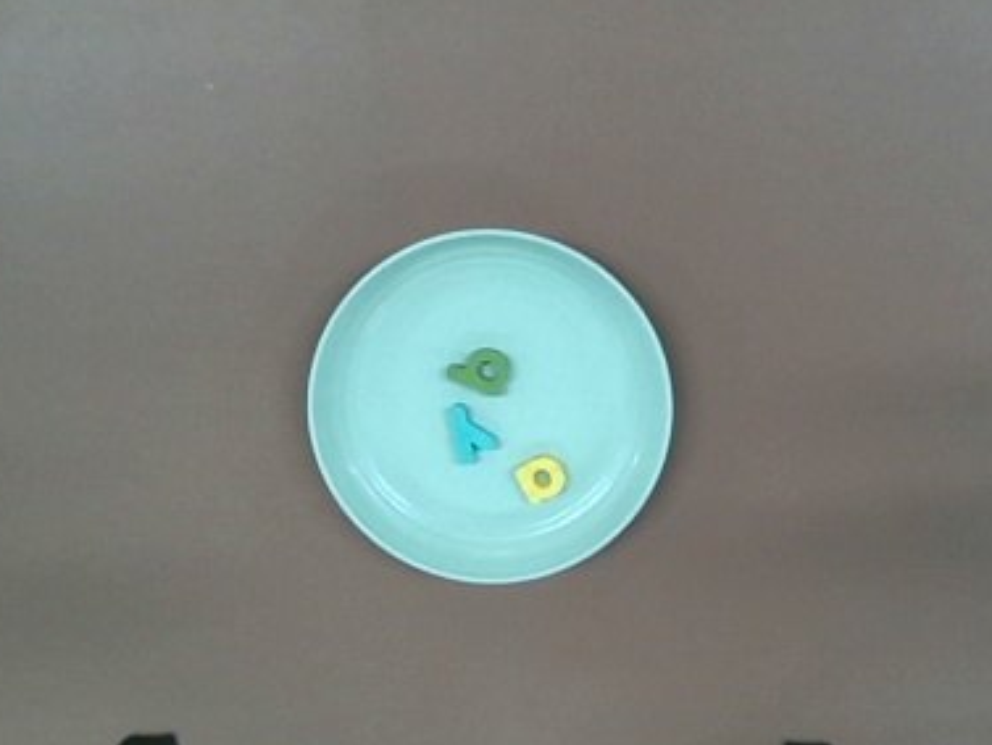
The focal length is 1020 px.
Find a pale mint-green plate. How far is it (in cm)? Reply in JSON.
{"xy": [588, 396], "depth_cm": 57.3}
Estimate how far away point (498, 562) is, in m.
0.586
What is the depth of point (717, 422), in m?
0.581
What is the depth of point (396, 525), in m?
0.585
